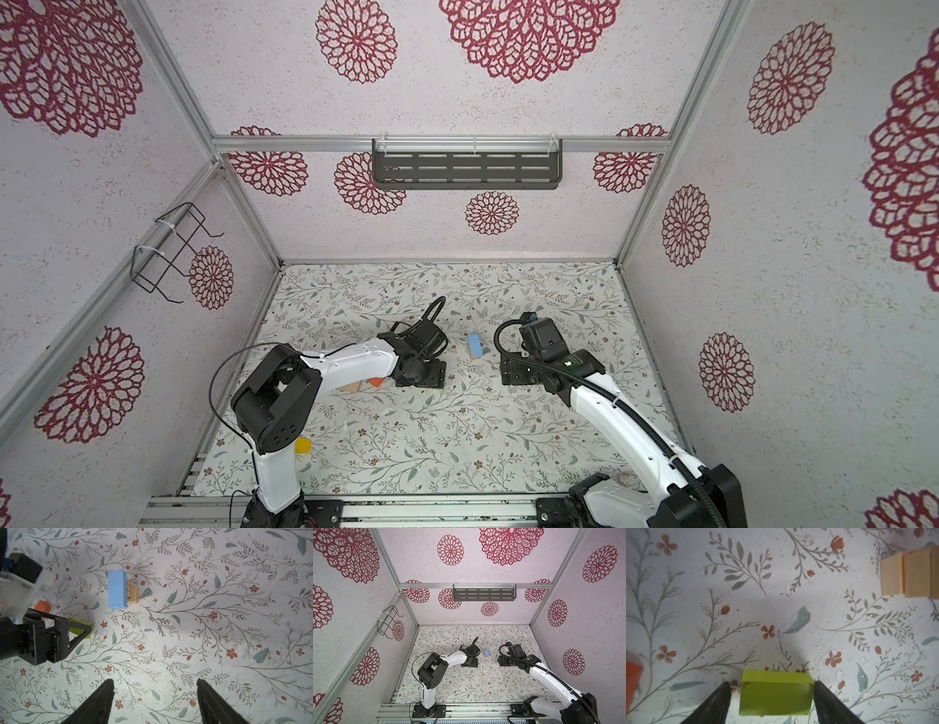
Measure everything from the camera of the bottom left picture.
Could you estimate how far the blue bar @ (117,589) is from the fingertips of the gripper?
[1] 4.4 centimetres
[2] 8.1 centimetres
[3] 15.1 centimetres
3

